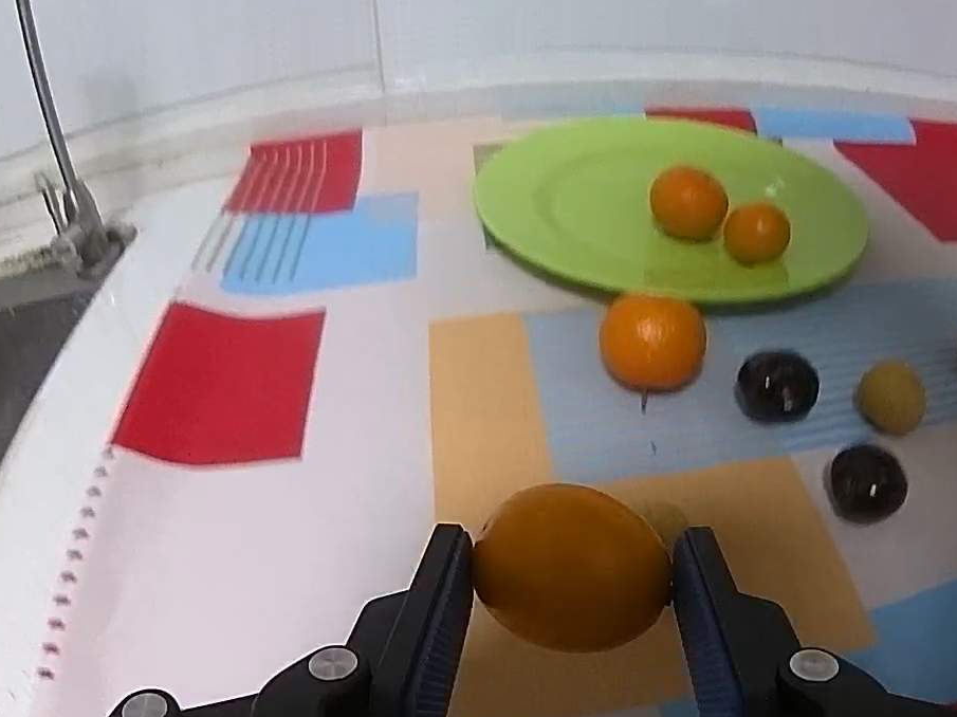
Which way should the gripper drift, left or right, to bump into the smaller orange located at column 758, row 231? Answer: right
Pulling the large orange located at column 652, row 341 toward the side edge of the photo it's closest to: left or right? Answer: right
